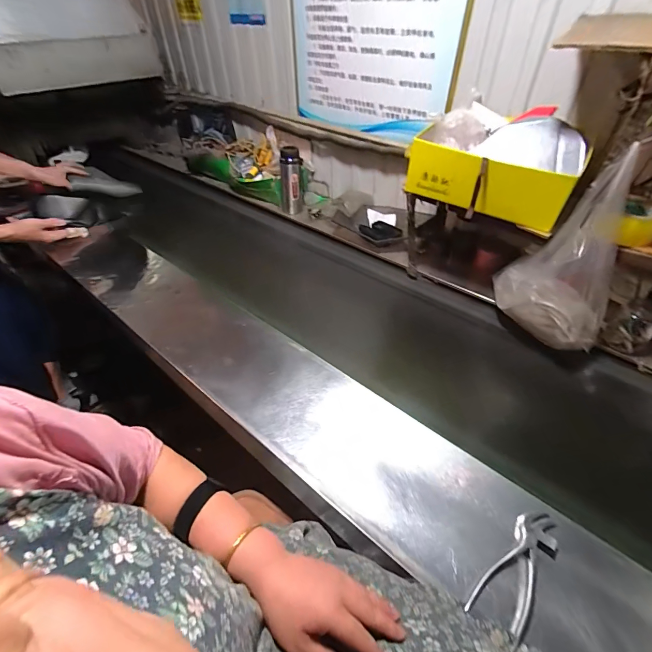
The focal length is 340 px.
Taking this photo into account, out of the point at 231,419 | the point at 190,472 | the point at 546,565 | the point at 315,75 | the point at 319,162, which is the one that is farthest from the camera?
the point at 319,162

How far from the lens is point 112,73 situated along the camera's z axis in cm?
136.9

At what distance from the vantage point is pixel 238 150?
1.469m

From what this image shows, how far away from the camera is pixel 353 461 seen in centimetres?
61.5

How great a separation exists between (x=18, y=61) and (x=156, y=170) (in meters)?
0.561

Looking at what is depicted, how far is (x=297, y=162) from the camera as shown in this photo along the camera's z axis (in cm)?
120.9

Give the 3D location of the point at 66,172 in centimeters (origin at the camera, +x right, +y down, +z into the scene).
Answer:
(-94.3, -55.9, 124.5)

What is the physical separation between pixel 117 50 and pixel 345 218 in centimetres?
115.1

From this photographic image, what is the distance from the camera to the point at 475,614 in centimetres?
45.5

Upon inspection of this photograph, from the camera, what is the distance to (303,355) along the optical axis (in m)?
0.770

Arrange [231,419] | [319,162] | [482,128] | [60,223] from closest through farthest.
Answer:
[231,419], [482,128], [60,223], [319,162]

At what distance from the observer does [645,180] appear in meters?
0.781

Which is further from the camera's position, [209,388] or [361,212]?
[361,212]

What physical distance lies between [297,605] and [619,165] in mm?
814

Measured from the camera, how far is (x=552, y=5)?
0.733 metres

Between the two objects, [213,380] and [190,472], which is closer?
[190,472]

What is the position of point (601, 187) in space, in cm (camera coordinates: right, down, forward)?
(50.0, -25.1, 62.2)

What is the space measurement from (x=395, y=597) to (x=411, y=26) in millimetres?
1271

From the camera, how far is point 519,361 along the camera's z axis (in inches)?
32.78

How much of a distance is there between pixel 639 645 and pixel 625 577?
78 mm

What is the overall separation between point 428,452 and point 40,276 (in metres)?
1.683

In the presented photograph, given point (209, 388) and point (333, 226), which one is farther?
point (333, 226)

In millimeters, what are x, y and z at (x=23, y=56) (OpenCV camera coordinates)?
(-1026, -914, 1163)
